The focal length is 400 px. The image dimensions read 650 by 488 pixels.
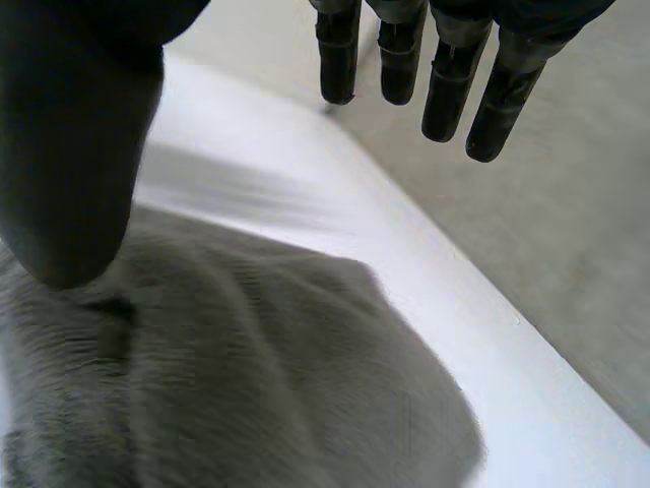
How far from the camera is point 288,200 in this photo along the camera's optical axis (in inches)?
17.63

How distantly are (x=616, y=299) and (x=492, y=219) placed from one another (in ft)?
0.67

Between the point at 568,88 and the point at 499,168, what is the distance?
0.473 ft

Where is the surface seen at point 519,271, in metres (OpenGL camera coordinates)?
(0.306, -0.048, -0.615)

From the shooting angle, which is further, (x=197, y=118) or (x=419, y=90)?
(x=419, y=90)

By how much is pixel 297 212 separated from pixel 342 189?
0.15 meters

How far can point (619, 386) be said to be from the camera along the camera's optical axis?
521 millimetres

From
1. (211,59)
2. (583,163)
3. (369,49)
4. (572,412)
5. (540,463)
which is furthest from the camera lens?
(369,49)

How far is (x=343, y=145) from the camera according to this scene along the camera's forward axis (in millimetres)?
769

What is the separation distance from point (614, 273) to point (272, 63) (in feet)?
2.16

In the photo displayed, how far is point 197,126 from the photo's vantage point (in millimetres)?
461

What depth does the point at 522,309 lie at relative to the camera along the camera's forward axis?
1.995 ft

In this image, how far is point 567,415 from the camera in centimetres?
43.8

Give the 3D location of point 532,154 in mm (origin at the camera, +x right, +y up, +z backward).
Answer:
(325, 133, -612)

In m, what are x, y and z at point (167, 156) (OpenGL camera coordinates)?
(-0.147, 0.080, -0.380)

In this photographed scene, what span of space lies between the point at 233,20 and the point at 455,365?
2.067ft

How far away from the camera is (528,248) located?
0.61 meters

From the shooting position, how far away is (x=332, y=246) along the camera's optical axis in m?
0.43

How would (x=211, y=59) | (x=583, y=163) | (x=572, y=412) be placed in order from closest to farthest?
(x=572, y=412) → (x=583, y=163) → (x=211, y=59)

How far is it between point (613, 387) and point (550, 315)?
114 mm

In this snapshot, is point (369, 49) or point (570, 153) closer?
point (570, 153)

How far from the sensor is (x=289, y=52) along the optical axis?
0.76m

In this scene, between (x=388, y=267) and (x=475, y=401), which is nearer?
(x=475, y=401)
